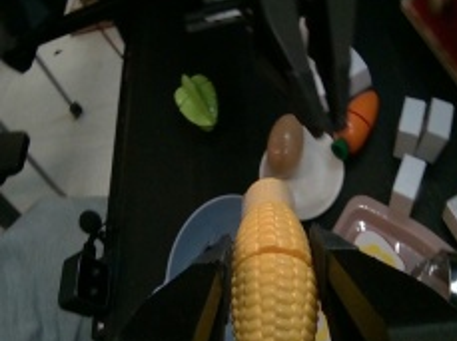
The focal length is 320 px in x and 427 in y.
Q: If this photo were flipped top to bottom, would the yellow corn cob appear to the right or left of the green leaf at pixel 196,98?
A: Right.
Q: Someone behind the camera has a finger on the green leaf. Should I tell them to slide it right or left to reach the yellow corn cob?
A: Right.
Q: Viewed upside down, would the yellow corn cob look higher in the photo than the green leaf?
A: Yes.
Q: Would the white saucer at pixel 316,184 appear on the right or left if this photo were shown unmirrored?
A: Right.
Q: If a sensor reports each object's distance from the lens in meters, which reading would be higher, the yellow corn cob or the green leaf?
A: The green leaf.
